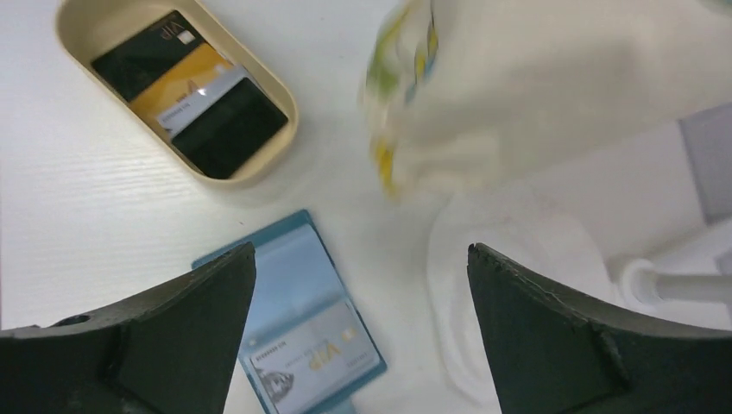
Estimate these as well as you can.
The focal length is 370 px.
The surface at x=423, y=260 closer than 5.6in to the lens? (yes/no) no
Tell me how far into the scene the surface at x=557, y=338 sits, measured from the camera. Maybe 80mm.
